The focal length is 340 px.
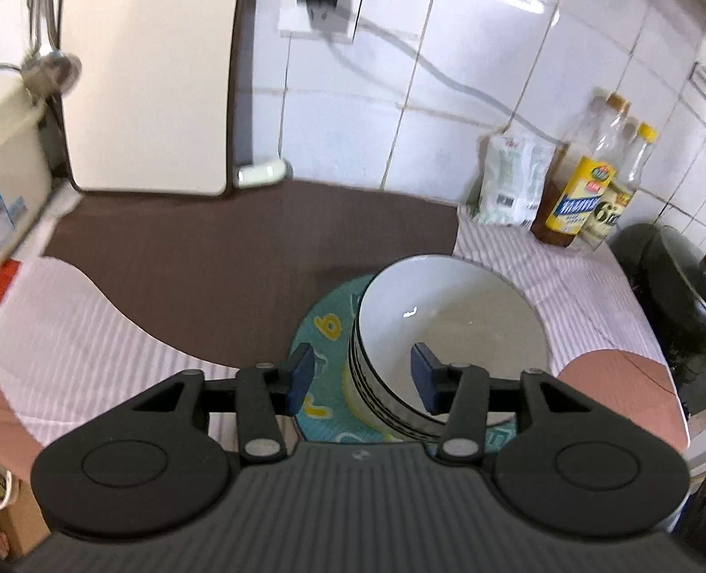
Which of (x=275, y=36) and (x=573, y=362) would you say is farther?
(x=573, y=362)

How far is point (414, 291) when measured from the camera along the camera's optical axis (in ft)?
0.67

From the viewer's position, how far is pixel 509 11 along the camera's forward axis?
0.848 ft

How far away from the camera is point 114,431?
0.06 meters

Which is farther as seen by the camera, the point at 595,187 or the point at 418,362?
the point at 595,187

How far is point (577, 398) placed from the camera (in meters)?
0.07

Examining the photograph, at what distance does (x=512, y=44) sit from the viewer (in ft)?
0.96

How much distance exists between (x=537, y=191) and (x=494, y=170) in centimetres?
8.0

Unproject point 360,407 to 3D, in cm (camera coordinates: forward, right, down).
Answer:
(23.4, 0.6, 8.9)

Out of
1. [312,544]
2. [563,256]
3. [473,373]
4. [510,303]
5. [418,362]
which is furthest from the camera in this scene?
[563,256]

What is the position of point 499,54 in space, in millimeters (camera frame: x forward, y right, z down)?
(308, 179, -280)

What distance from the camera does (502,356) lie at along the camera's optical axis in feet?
0.58

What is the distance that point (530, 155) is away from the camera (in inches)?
15.82

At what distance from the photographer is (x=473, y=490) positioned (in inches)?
1.89

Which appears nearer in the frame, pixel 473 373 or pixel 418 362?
pixel 473 373

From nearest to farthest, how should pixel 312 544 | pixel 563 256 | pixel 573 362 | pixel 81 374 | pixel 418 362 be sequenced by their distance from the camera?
pixel 312 544, pixel 418 362, pixel 81 374, pixel 573 362, pixel 563 256

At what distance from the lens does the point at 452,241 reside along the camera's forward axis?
1.397 ft

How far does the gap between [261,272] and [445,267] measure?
8.19 inches

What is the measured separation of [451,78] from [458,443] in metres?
0.41

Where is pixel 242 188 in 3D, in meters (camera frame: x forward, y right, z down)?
(0.416, -0.148, -0.130)

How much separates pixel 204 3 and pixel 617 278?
28.25 inches

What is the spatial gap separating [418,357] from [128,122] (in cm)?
42.7

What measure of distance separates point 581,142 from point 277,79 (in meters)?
0.42
